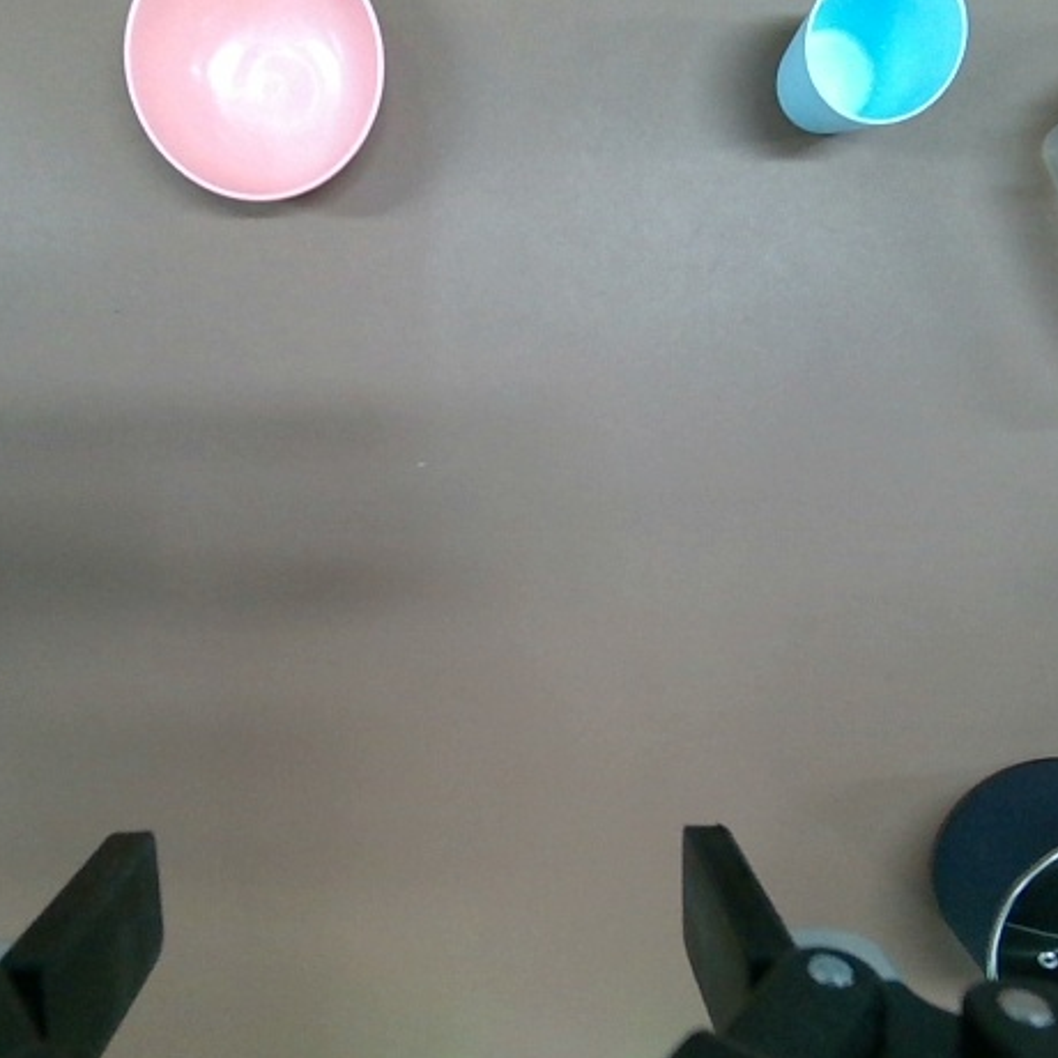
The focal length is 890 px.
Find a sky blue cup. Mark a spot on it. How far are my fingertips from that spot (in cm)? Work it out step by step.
Where the fingertips would meet: at (425, 838), depth ~ 16.4 cm
Sky blue cup: at (879, 44), depth ~ 47.9 cm
Ahead = object depth - fingertip depth = 47.9 - 16.4 = 31.5 cm
Right of the fingertips ~ 22.6 cm
Down from the fingertips ~ -31.5 cm
Straight-line distance = sqrt(ahead**2 + right**2 + down**2) = sqrt(31.5**2 + 22.6**2 + (-31.5)**2) = 50.0 cm
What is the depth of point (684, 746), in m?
0.59
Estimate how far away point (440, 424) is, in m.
0.55
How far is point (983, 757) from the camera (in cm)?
59.2
